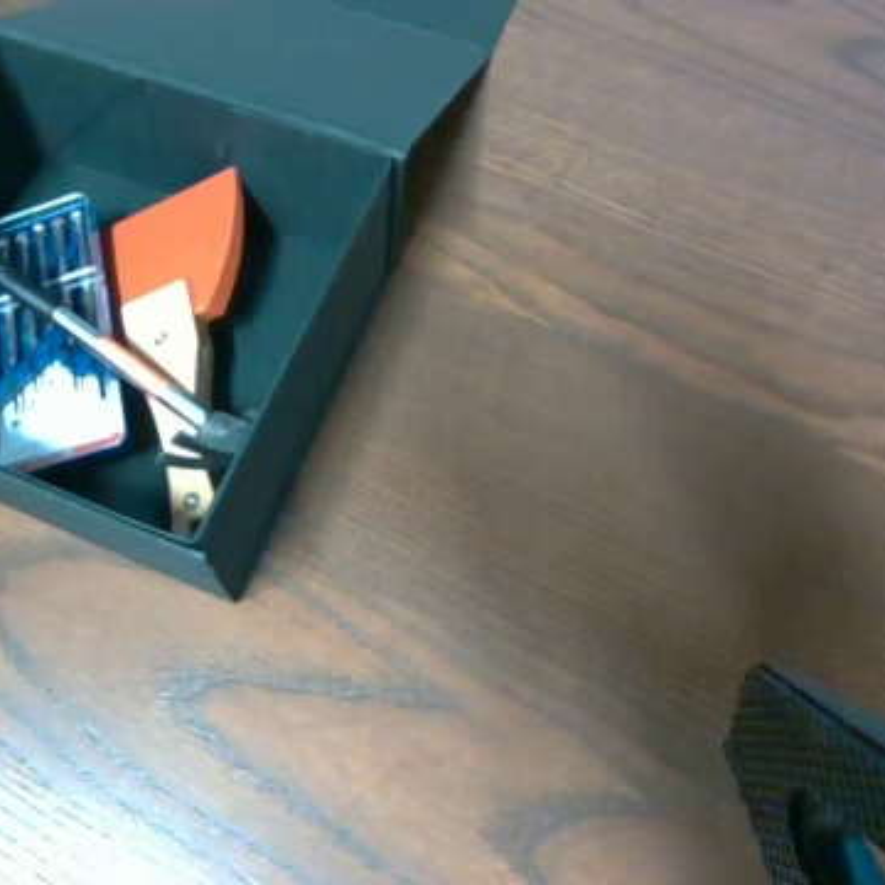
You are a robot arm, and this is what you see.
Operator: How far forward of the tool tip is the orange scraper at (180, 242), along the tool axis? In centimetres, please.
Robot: Close to 29.4 cm.
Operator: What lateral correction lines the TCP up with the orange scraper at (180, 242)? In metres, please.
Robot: Roughly 0.076 m left for the orange scraper at (180, 242).
